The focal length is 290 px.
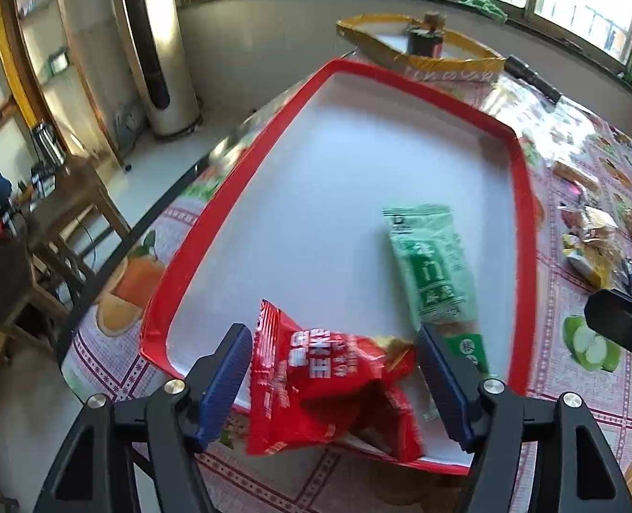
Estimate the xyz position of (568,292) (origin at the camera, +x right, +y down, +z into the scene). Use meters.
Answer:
(0.221, 0.034, 0.187)

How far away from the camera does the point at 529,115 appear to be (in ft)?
1.11

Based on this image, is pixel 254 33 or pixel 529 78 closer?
pixel 529 78

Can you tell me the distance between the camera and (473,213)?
204mm

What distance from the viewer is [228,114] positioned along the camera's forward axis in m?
1.81

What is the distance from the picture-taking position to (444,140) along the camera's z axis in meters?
0.24

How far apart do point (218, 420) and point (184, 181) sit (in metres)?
0.26

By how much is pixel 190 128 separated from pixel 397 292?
6.486 ft

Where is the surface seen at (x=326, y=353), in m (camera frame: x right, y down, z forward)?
(0.004, 0.039, 0.113)

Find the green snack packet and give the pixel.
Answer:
(432, 272)

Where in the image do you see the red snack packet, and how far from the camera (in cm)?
(328, 395), 10.6 cm

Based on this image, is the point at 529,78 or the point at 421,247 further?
the point at 529,78

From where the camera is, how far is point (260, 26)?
4.027 ft

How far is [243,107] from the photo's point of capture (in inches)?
69.39

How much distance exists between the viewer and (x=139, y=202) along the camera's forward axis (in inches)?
55.00

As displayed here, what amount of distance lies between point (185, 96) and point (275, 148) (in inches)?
72.00

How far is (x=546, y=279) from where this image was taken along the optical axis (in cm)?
19.3

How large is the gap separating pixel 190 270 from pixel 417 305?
0.422 feet

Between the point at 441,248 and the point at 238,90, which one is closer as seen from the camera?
the point at 441,248
